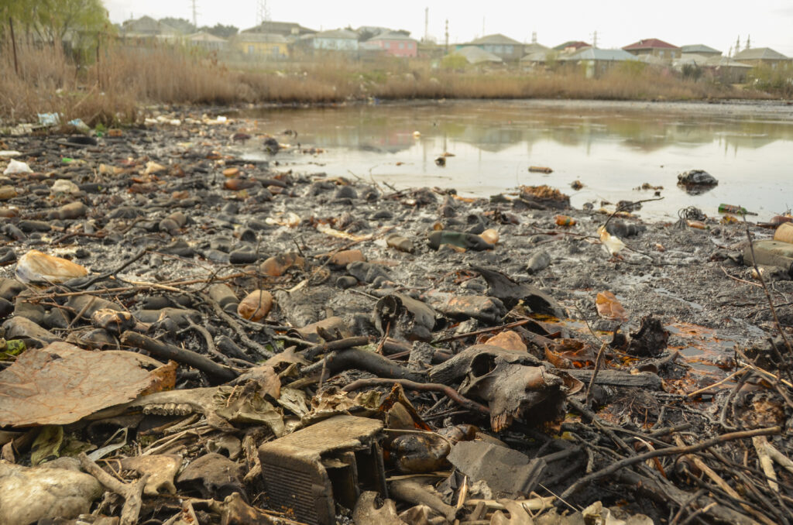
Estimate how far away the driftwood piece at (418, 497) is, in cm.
131.9
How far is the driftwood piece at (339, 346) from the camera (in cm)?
194.7
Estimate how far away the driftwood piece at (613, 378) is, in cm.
191.1
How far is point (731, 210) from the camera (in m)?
4.98
